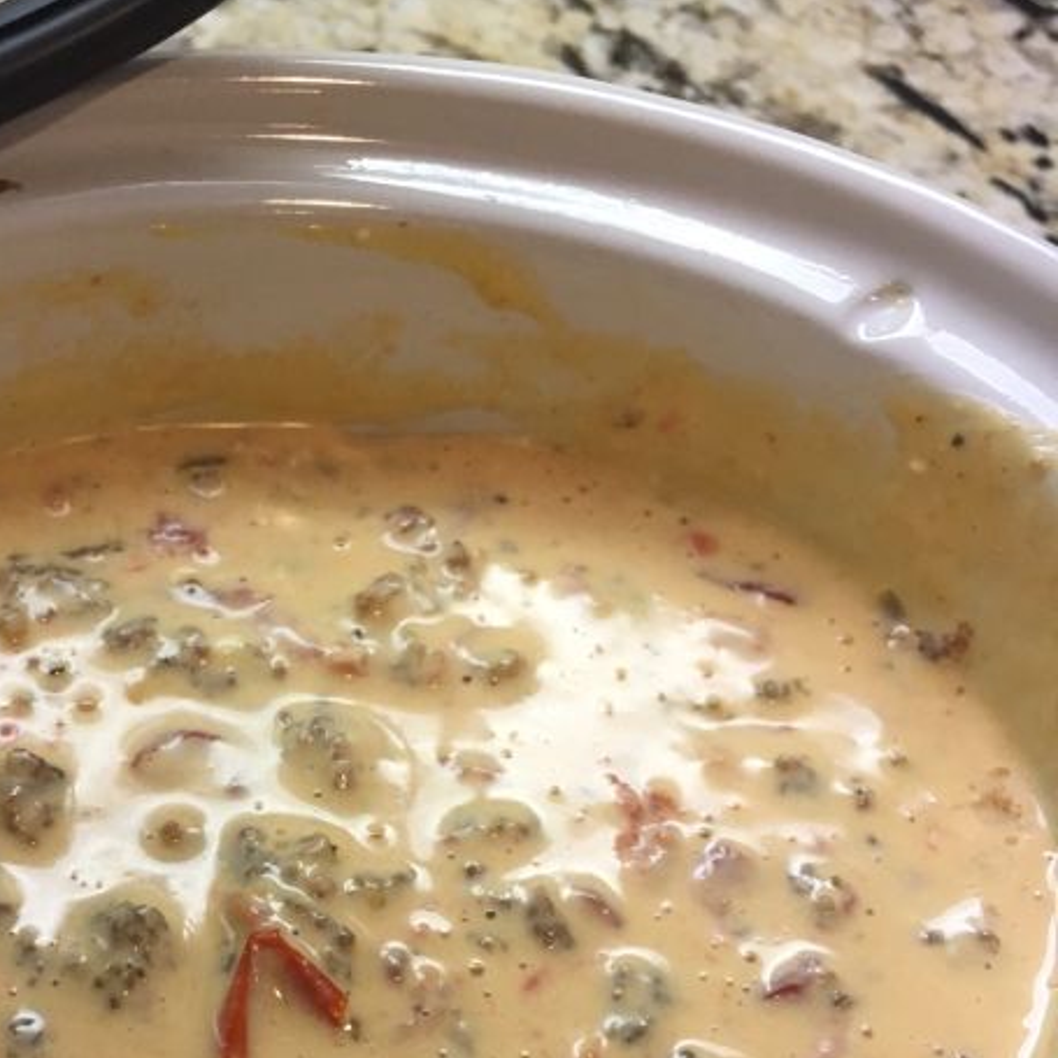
How wide is the red pepper piece at (245,977) from the gripper's point of view? Roughly is fine. Looks like 2 cm.
In this picture, how far from the camera is the red pepper piece at (245,977)? Roughly is fine. I'd estimate 50 cm.
